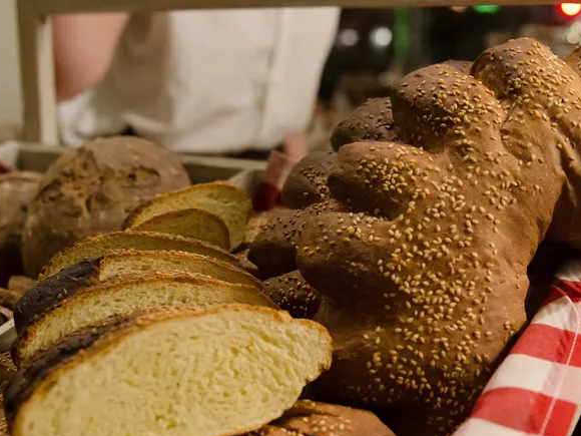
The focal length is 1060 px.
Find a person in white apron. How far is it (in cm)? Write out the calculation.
Position in the image: (193, 77)
Edges: (57, 79), (320, 75)
Size in the image = sqrt((320 - 57)**2 + (79 - 75)**2) = 263 px
Physical size ~ 41.2 cm
Depth = focal length * physical size / size in the image = 1060 * 41.2 / 263 = 166.1 cm
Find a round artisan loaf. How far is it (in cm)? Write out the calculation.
Position in the image: (94, 192)
Edges: (22, 241), (164, 148)
Size in the image = sqrt((164 - 22)**2 + (241 - 148)**2) = 170 px
Physical size ~ 17.3 cm
Depth = focal length * physical size / size in the image = 1060 * 17.3 / 170 = 107.9 cm
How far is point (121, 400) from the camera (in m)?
0.69
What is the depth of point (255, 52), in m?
1.70
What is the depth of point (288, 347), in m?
0.74
